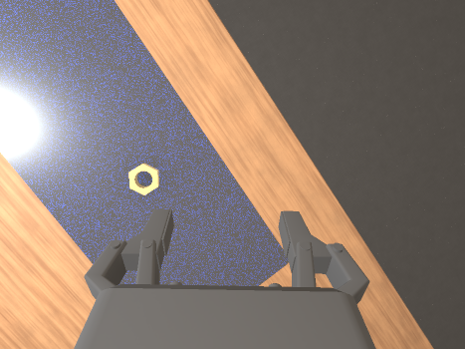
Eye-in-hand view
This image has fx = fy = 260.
Sideways, where's the nut compared to the fingertips? -> left: 5.0 inches
The surface at (274, 218): still ahead of the fingertips after they advance 3 inches in the direction they face? -> yes
how far left-right is the surface at (283, 132) relative to the hand -> right: 3.5 inches
How far does the hand need to go straight ahead to be even with the surface at (212, 218)? -> about 7.4 inches
